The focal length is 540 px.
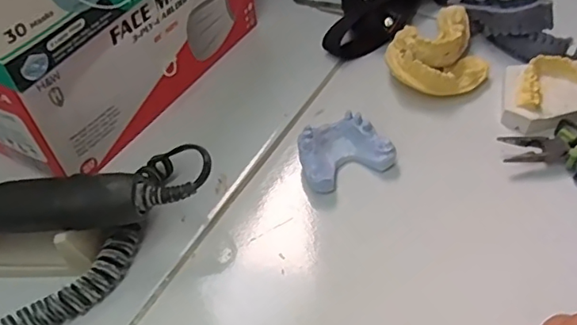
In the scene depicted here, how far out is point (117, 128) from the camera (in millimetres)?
351

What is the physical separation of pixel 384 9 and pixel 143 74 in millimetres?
189

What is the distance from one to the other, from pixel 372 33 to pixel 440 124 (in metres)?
0.097

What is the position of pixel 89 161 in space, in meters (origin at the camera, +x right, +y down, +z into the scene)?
(-0.121, -0.001, 0.342)

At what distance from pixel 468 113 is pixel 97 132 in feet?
0.781

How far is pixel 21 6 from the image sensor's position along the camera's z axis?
0.258 meters

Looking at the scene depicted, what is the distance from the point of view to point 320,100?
0.385 m

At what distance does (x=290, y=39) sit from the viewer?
1.442 feet

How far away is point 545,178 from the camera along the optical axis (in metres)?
0.323

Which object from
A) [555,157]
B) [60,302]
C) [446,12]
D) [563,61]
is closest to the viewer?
[60,302]

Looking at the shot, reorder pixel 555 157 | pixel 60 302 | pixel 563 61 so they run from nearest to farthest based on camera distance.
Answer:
pixel 60 302
pixel 555 157
pixel 563 61

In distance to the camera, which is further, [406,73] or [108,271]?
[406,73]

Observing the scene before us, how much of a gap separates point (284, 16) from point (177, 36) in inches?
4.73

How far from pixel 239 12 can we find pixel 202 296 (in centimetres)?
22.2

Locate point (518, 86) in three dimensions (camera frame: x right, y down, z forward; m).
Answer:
(0.157, -0.052, 0.360)

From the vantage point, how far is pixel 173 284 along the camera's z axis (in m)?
0.302

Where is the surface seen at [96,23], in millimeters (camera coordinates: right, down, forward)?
(-101, -74, 298)

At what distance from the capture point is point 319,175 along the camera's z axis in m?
0.324

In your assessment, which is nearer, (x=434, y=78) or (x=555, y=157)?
(x=555, y=157)

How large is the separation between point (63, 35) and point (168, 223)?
0.117 metres

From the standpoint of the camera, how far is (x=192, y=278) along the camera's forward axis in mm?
304

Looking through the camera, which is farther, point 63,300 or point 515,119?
point 515,119

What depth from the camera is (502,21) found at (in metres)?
0.387
